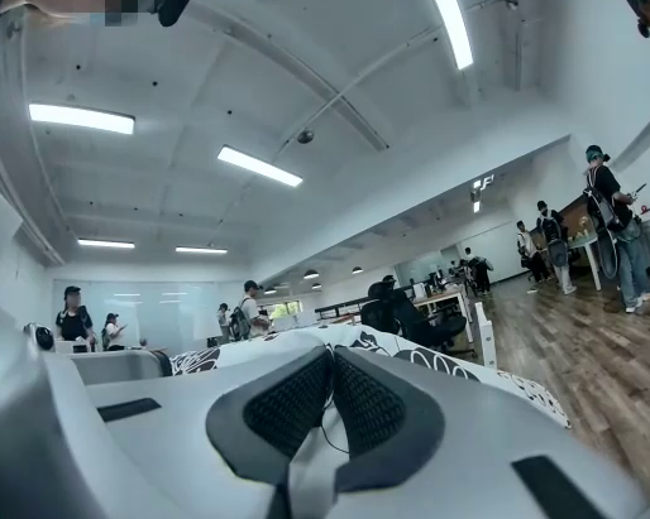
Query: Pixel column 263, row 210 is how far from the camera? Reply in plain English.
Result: Pixel column 263, row 210 sits about 14.9 feet away.
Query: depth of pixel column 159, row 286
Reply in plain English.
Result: 13.0 feet from the camera.
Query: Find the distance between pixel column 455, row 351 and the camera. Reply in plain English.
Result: Approximately 5.7 feet.
